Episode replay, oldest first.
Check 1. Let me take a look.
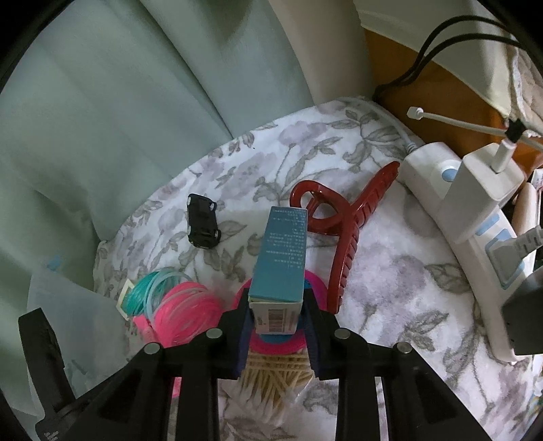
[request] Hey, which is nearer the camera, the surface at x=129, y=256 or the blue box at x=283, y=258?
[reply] The blue box at x=283, y=258 is nearer the lens.
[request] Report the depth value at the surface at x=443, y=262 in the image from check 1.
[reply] Looks like 109 millimeters.
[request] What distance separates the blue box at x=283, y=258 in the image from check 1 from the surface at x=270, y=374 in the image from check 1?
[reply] I'd say 78 millimeters.
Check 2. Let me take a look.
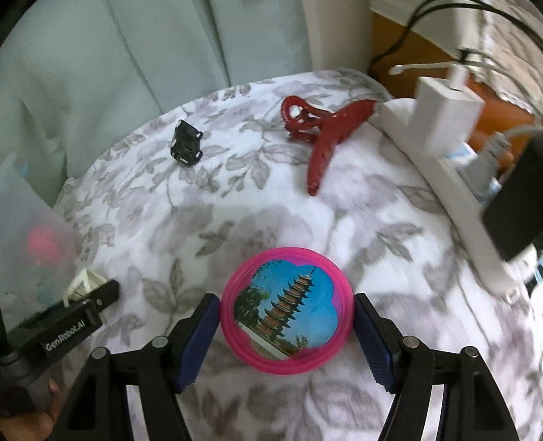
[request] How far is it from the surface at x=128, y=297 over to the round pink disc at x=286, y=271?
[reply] Approximately 141 millimeters.
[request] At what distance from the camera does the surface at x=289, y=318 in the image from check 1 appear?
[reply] I'd estimate 100 millimeters.
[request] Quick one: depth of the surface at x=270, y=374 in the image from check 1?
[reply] 113 millimeters.
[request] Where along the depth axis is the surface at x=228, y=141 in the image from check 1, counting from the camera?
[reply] Estimated at 269 millimeters.
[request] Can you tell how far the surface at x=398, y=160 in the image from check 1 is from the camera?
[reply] Depth: 156 millimeters.
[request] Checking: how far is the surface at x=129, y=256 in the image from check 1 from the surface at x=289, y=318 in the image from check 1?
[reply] It comes to 339 millimeters.
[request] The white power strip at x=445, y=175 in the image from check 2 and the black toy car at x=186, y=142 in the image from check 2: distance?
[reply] Around 239 millimeters, point to point.
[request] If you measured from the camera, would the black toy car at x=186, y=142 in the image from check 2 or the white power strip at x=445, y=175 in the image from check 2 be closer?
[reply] Looks like the white power strip.
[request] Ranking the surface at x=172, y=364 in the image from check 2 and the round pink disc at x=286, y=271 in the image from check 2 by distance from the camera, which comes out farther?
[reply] The round pink disc at x=286, y=271 in the image from check 2 lies farther out.
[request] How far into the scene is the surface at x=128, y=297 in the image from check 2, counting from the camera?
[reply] The camera is 157 millimeters from the surface at x=128, y=297 in the image from check 2.
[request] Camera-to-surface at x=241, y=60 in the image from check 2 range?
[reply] About 256 millimeters from the camera.
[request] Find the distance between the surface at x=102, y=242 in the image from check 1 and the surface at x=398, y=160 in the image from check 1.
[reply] Looks like 610 millimeters.
